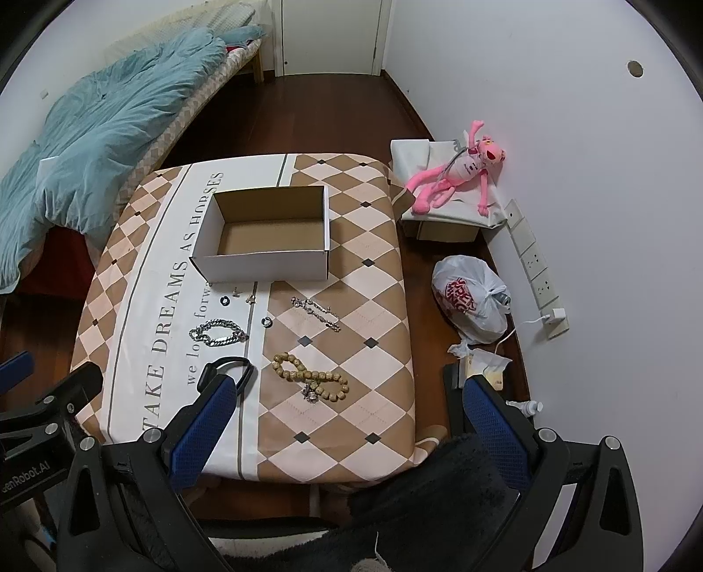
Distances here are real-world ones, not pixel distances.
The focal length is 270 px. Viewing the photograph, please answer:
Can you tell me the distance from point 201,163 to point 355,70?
7.301 feet

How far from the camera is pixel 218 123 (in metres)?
1.329

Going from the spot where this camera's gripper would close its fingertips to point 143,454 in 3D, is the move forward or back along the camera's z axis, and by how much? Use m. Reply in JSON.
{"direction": "back", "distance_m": 0.078}

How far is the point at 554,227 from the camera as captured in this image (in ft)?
1.834

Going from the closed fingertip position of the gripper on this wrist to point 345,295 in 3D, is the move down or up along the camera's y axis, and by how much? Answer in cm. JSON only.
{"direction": "up", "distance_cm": 4.2}

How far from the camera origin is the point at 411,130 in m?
1.389

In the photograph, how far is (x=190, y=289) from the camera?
1.170 ft

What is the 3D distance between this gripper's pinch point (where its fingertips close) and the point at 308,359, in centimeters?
21.1

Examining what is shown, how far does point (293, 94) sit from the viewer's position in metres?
1.548

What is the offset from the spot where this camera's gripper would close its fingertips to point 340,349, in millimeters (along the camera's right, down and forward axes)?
(-13, 26, 210)

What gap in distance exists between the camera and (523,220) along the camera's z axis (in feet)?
2.250

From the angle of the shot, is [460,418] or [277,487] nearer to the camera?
[277,487]

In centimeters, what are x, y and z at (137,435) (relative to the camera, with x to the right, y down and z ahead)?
(-29.5, 18.9, 25.4)

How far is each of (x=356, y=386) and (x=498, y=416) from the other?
25.5 centimetres

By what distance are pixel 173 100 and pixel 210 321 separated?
79.4 cm

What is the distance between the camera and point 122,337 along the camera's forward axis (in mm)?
311

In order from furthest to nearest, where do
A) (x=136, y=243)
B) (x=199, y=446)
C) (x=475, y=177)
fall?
(x=475, y=177)
(x=136, y=243)
(x=199, y=446)

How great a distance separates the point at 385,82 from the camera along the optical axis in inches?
70.04

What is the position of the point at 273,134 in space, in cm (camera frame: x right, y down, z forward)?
(-42.6, -91.9, 126.6)

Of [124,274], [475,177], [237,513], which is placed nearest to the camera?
[124,274]

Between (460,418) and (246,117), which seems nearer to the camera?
(460,418)

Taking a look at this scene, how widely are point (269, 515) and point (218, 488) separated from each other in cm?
16.7

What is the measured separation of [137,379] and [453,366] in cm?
79.2

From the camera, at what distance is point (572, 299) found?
20.45 inches

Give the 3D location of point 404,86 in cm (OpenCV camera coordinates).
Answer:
(38.8, -149.6, 144.2)

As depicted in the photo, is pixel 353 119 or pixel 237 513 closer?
pixel 237 513

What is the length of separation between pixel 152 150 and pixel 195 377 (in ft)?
2.245
